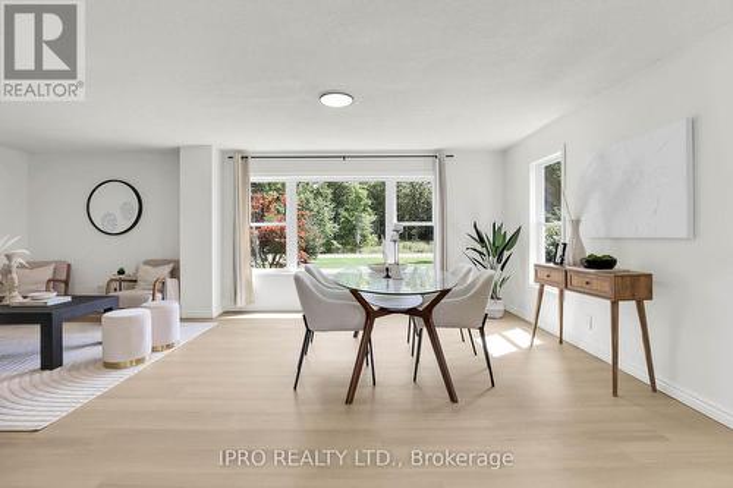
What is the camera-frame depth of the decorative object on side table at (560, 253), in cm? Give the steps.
Edge pixels: (562, 242), (558, 265)
True size parallel to the image plane ≈ 22.4 cm
Size in the image = √((562 - 558)² + (265 - 242)²) = 23 px
Focal length ≈ 410 px
Distance from the camera = focal length × true size / size in the image = 410 × 22.4 / 23 = 399.3 cm
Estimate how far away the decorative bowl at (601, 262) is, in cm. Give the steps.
Edge pixels: (580, 261), (617, 262)
True size parallel to the image plane ≈ 27.8 cm
Size in the image = √((617 - 580)² + (262 - 261)²) = 37 px
Distance from the camera = focal length × true size / size in the image = 410 × 27.8 / 37 = 308.1 cm
